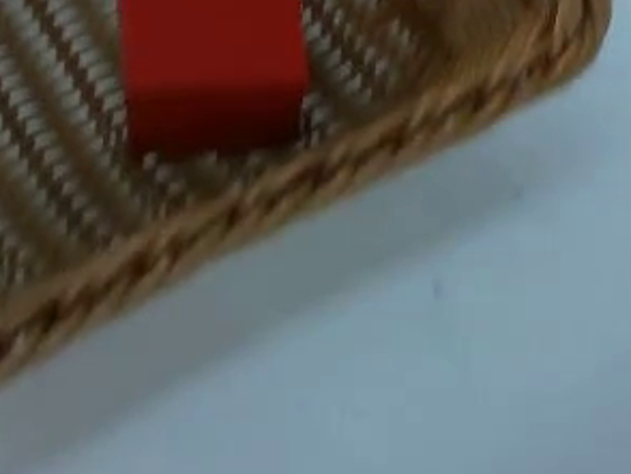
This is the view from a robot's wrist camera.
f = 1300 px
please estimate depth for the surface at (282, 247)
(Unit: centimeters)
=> 54.4 cm
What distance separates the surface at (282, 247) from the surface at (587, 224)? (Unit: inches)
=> 5.1 in
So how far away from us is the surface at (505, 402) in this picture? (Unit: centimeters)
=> 51.4 cm
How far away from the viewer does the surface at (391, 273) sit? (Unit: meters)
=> 0.541 m
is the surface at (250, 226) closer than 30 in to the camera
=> yes
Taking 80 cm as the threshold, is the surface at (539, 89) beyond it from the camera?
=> no
